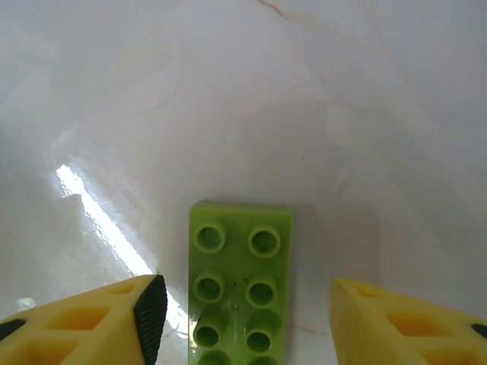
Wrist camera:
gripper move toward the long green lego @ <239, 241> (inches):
left 0.1 / up 0.6 / forward 0.2
